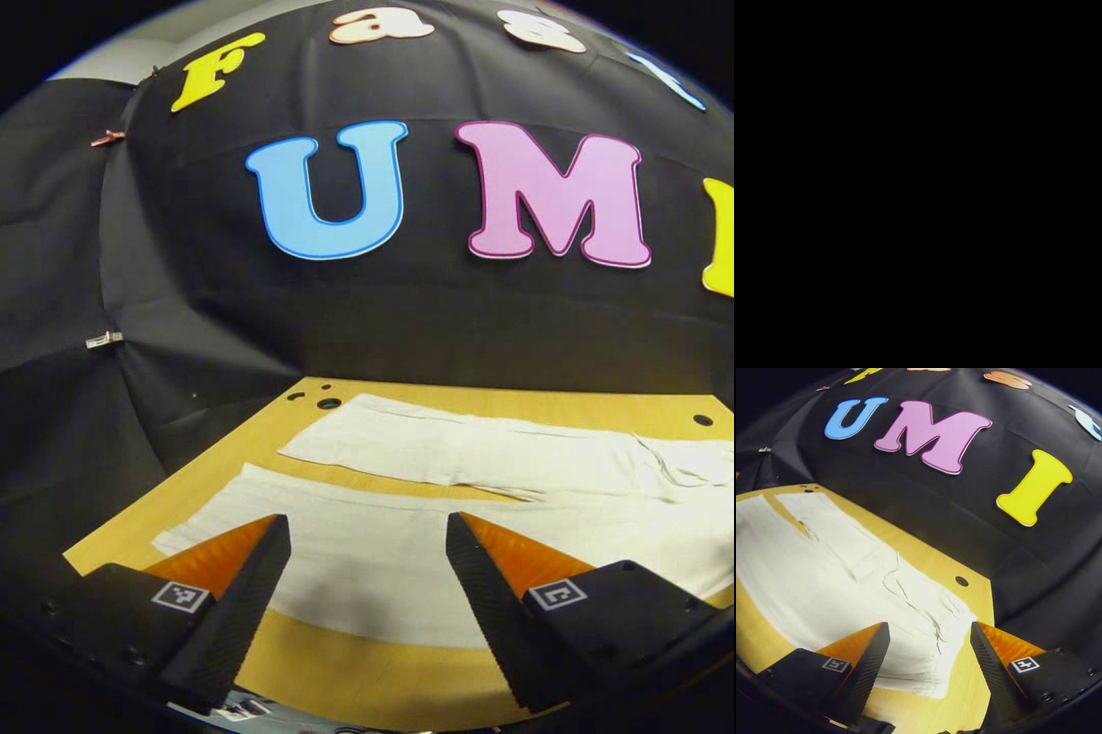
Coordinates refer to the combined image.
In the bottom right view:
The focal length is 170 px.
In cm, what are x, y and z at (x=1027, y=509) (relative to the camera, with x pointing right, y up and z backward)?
(37.1, 16.8, -45.4)

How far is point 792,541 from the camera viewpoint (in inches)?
12.78

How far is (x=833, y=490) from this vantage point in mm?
737

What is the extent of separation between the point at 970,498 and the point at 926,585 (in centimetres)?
35.7

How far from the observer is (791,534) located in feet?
1.131

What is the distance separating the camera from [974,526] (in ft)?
1.843

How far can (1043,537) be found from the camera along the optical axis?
472mm

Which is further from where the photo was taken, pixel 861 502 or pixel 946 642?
pixel 861 502

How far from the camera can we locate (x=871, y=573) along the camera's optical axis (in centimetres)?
38.3

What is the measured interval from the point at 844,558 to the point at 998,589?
640 mm

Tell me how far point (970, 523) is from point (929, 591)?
0.320 metres

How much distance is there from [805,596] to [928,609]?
26.4 cm

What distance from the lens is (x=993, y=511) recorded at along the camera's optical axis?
507 mm

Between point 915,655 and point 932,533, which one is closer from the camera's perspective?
point 915,655

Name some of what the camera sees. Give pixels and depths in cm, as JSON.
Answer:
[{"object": "trousers", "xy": [817, 571], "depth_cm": 29.8}, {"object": "waist", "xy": [934, 653], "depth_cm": 24.9}]

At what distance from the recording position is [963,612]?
0.365 metres

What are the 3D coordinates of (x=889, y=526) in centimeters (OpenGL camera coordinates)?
(-13.0, 11.9, -68.4)

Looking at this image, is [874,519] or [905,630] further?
[874,519]
